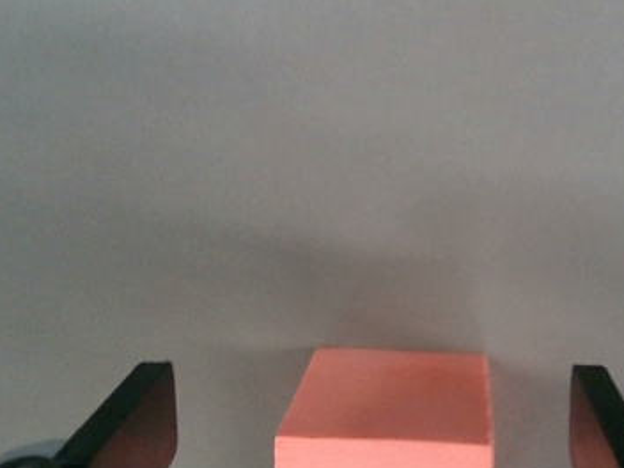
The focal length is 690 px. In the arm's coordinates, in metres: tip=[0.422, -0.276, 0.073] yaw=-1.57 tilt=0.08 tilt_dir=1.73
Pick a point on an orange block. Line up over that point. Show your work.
Orange block: at (383, 440)
Where the gripper would land: (403, 296)
Gap right in the image ≈ -0.001 m
Gap up in the image ≈ -0.024 m
Image right, in the arm's axes = (cos(yaw), sin(yaw)) = (cos(-1.57), sin(-1.57)) = (0.001, -1.000)
Image up, in the arm's axes = (-sin(yaw), cos(yaw)) = (1.000, 0.001)
Move = gap right × image right + gap up × image up = -0.001 × (0.001, -1.000) + (-0.024) × (1.000, 0.001) = (-0.024, 0.001) m
New position = tip + move = (0.422, -0.276) + (-0.024, 0.001) = (0.398, -0.275) m
Length of the move = √((-0.024)² + 0.001²) = 0.024 m
Lined up before moving (within 0.02 m)? 0.024 ≥ 0.02, so no
